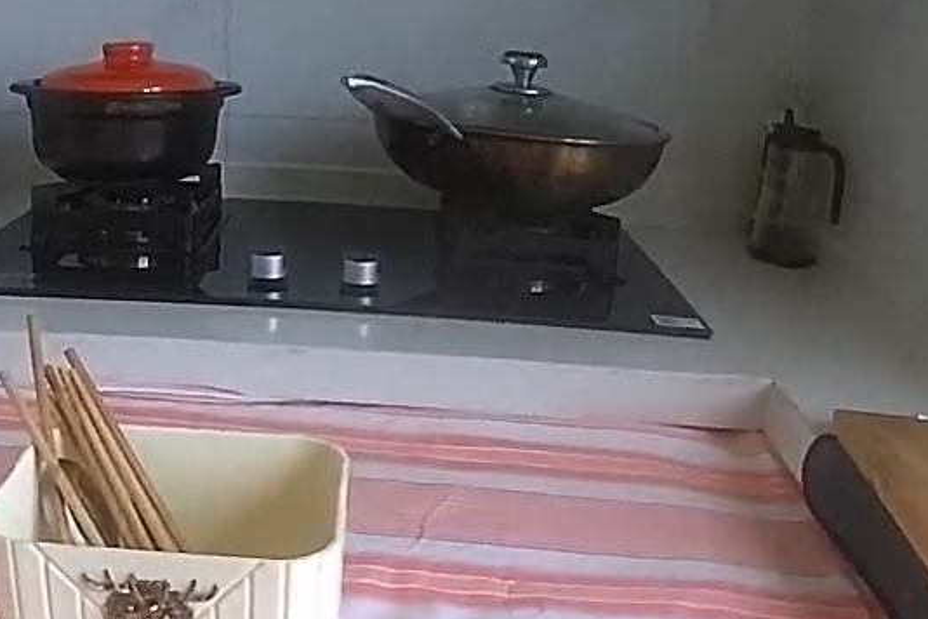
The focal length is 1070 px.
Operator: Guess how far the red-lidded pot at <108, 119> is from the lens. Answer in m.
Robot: The red-lidded pot at <108, 119> appears at a camera distance of 1.041 m.
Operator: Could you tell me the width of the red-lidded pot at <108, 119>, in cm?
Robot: From the image, the width of the red-lidded pot at <108, 119> is estimated at 20.9 cm.
